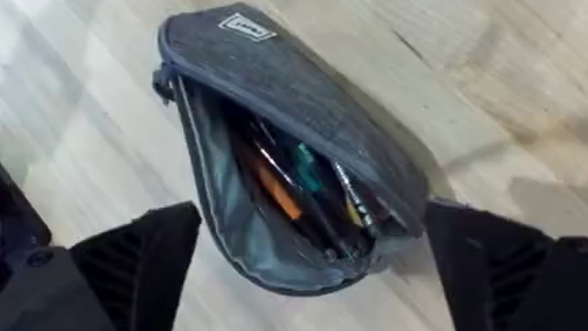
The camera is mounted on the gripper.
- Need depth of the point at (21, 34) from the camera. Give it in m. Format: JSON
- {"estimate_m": 0.525}
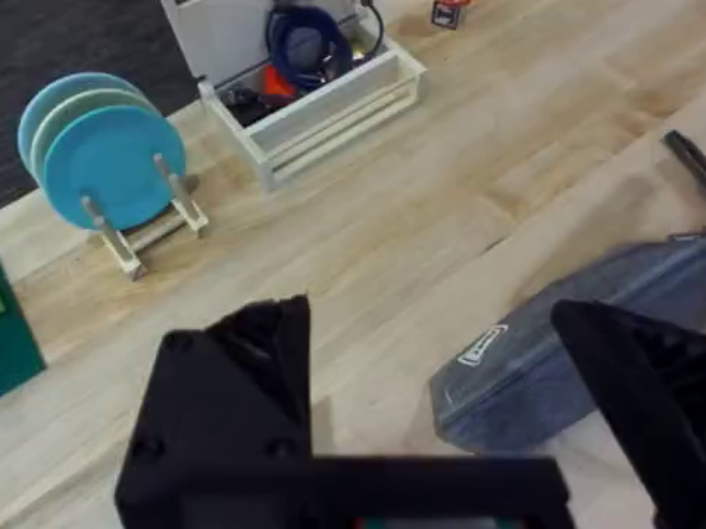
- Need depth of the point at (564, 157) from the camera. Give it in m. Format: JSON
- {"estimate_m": 0.504}
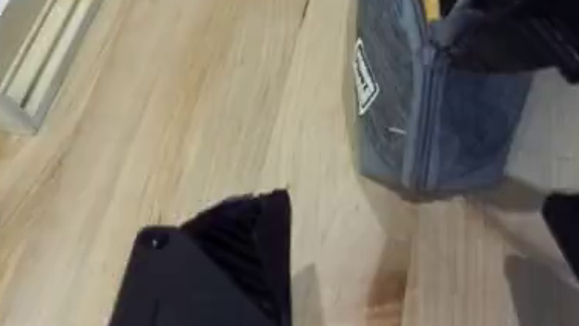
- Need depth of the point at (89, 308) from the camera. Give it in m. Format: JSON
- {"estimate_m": 0.313}
